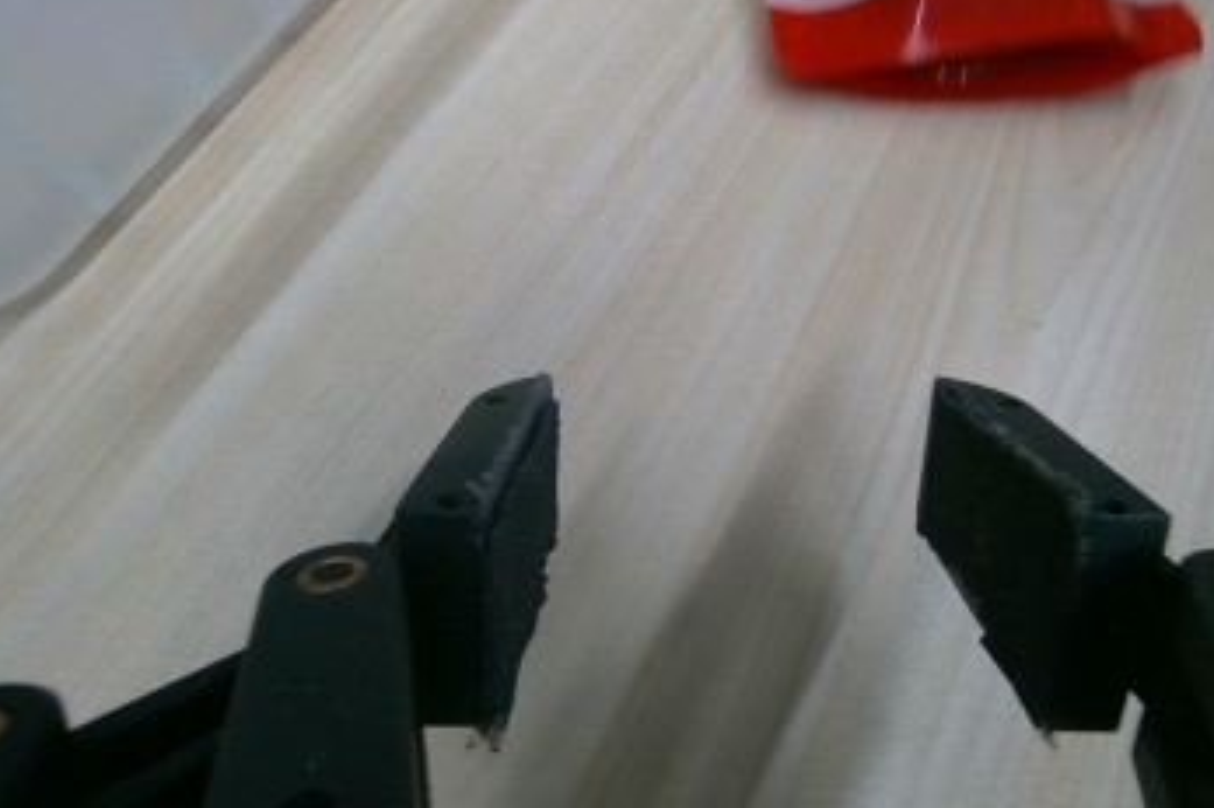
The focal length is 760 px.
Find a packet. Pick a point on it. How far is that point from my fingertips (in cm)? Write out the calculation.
Where the fingertips would meet: at (744, 432), depth ≈ 11.2 cm
Packet: at (907, 33), depth ≈ 15.4 cm
Ahead = object depth - fingertip depth = 15.4 - 11.2 = 4.2 cm
Right of the fingertips ≈ 3.8 cm
Down from the fingertips ≈ -7.9 cm
Straight-line distance = √(ahead² + right² + down²) = √(4.2² + 3.8² + (-7.9)²) = 9.7 cm
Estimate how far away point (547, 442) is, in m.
0.091
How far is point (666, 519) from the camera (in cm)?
12.4
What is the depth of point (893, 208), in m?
0.151
